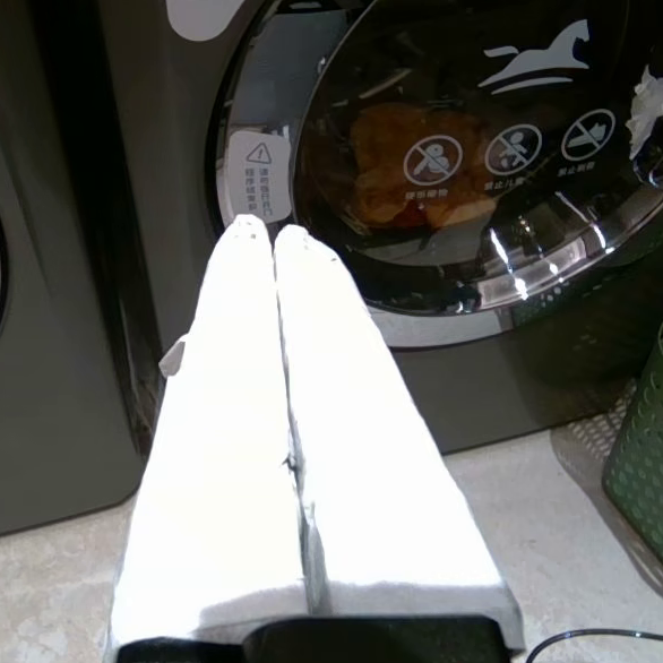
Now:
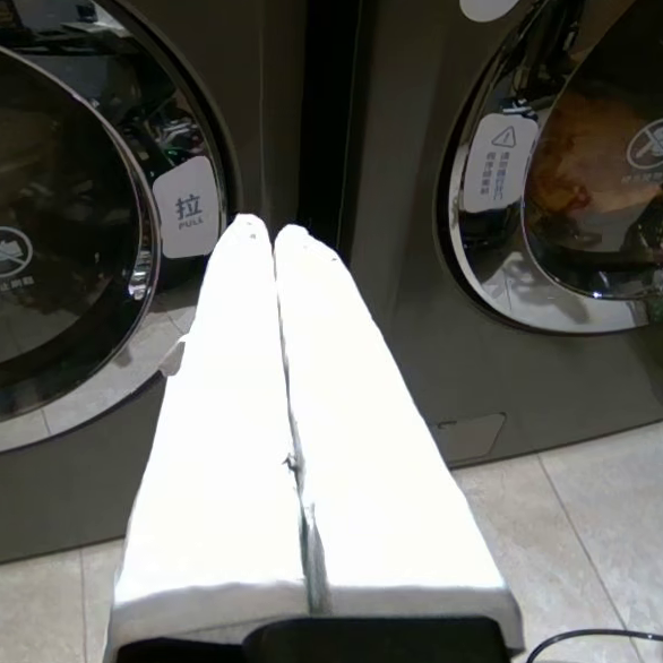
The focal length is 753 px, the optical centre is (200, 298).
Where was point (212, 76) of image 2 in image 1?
out of view
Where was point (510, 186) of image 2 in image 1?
[277, 201]
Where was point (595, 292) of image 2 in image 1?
[408, 308]
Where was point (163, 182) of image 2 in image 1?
out of view
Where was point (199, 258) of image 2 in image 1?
out of view
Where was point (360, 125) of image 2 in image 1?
[118, 140]
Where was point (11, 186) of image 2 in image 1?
out of view
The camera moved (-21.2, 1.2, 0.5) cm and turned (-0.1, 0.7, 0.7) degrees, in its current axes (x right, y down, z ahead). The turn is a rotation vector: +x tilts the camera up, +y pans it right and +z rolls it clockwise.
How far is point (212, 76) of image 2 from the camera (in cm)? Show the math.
Match in image 1: out of view, so can't triangulate
Depth: about 53.5 cm
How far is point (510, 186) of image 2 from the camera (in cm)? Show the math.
Match in image 1: (277, 201)
Lens distortion: small
Corrected for the turn = (277, 201) rotated by (0.1, -0.7, -0.7) degrees = (267, 199)
Shift in x = 267 - 510 = -243 px
Pixels from centre = 267 - 200 = 67 px
Depth = (focal length * move right - pixels from centre * move ahead) / shift = (753 * (-21.2) - 67 * 0.5) / (-243) = (-15963.6 - 33.5) / (-243) = -15997.1 / (-243) = 65.8 cm
